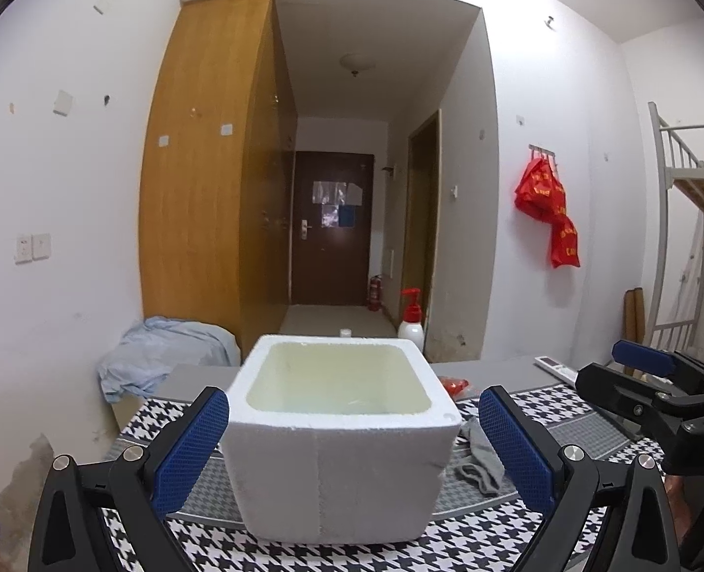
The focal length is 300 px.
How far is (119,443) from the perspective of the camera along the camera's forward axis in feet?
0.98

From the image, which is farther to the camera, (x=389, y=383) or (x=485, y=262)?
(x=485, y=262)

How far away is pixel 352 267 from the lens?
4.05 meters

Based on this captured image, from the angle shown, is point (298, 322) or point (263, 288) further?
point (298, 322)

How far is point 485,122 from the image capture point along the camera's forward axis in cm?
142.6

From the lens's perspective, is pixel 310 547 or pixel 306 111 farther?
pixel 306 111

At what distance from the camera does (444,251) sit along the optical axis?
6.809 ft

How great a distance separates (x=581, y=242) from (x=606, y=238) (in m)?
0.31

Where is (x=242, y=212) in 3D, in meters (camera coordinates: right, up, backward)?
(-0.545, 0.372, -1.422)

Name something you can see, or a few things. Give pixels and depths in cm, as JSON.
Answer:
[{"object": "grey sock", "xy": [481, 459], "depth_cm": 31.8}, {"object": "white foam box", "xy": [341, 441], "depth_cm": 18.6}]

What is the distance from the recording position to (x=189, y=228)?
4.412 ft

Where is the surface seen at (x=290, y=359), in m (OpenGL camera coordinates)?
(-0.071, -0.085, -0.341)

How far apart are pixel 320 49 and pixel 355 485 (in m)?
2.80

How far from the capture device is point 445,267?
6.710 ft

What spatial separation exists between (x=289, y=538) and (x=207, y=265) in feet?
4.58

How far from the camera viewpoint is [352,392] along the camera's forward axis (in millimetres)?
349

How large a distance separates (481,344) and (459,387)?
1.14 meters

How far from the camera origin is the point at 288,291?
389.4 centimetres
